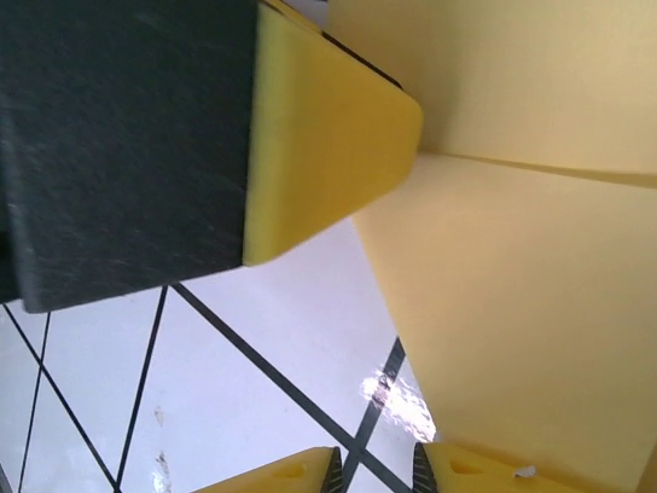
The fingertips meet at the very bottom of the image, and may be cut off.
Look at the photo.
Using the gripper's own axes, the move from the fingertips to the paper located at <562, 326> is 0.033 metres to the right, 0.028 metres up and 0.008 metres forward.
